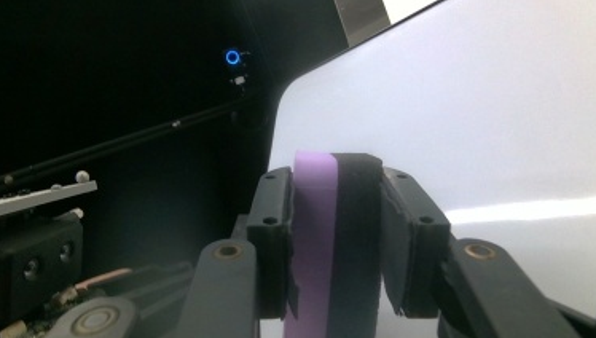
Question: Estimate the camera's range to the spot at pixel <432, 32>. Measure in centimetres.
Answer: 25.3cm.

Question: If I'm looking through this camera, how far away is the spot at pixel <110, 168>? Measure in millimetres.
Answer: 1225mm.

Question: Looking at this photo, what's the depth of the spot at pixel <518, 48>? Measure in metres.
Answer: 0.201m.

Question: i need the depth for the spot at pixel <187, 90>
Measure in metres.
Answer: 1.323m.

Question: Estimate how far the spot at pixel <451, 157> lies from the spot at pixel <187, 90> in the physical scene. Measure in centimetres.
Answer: 125.5cm.

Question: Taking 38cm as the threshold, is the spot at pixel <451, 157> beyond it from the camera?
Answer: Nope.

